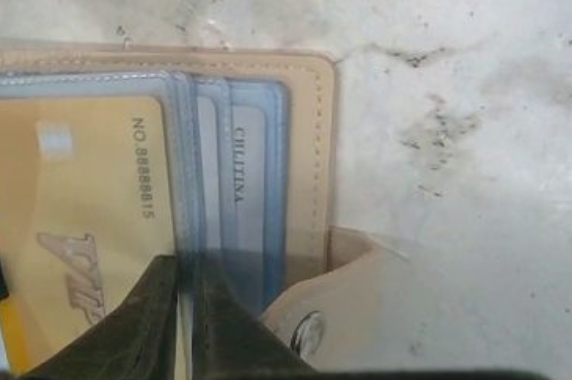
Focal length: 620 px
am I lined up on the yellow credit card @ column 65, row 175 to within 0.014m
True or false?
false
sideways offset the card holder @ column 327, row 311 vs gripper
0.032m to the right
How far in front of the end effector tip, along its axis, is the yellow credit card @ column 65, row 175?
roughly 0.021m
